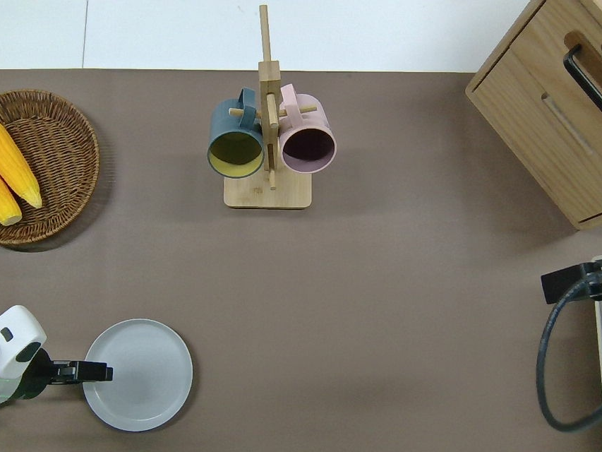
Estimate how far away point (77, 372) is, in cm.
69.2
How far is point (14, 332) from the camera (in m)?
0.62
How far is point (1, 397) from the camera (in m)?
0.62
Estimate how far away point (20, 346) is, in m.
0.61
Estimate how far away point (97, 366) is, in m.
0.74
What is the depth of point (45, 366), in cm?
67.7
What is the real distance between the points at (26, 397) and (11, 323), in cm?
11.7
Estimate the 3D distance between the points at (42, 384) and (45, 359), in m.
0.03
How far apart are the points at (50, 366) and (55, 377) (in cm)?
2.0
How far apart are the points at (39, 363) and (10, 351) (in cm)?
6.6
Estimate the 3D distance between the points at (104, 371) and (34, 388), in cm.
9.7
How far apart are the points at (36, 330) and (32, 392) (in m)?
0.11
